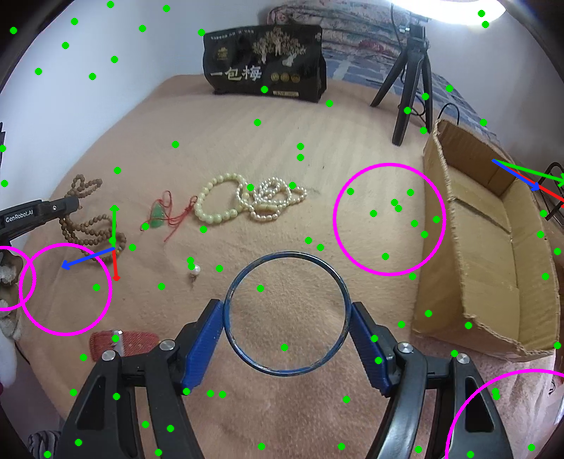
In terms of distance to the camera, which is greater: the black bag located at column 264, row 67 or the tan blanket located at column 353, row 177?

The black bag

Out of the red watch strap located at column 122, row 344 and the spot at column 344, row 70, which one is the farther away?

The spot at column 344, row 70

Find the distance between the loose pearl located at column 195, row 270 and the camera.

159 millimeters

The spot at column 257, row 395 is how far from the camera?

119 millimeters

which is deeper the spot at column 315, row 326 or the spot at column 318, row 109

The spot at column 318, row 109

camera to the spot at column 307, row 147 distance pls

240 millimeters

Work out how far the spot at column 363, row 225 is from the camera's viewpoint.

182 millimeters

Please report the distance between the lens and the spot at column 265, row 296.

153 millimeters

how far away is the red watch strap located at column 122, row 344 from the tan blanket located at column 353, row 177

247 millimeters

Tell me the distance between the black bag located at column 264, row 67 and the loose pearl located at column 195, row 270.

356 millimeters

